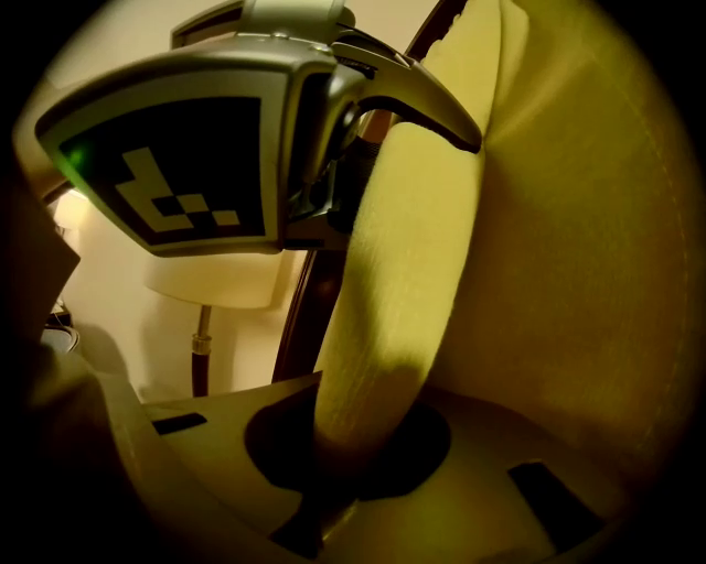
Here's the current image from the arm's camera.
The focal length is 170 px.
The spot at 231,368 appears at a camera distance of 50 cm.
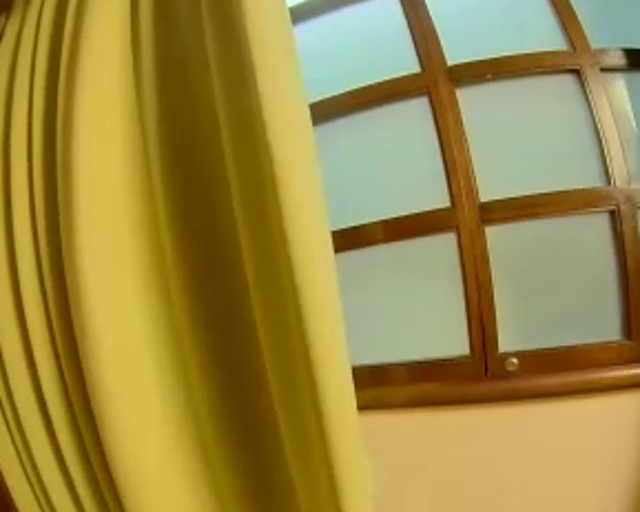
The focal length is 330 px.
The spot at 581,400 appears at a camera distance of 46 cm.
